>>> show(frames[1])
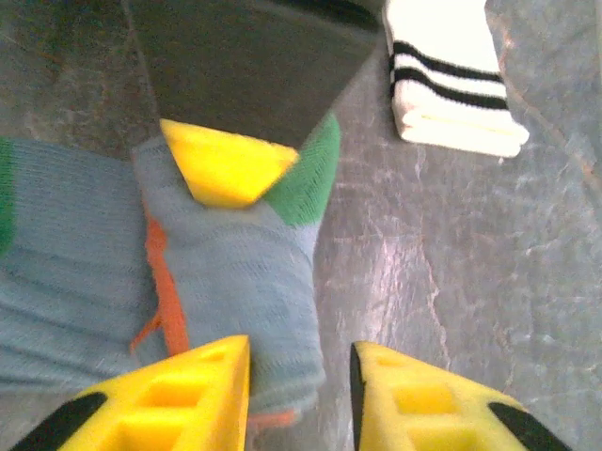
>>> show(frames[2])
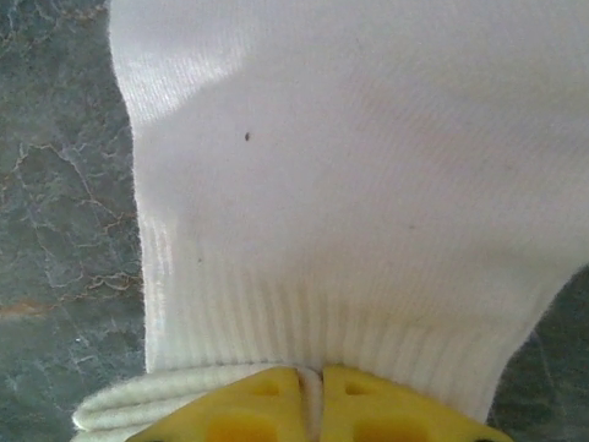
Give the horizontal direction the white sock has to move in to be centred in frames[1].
Left
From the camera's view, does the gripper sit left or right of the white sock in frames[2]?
Left
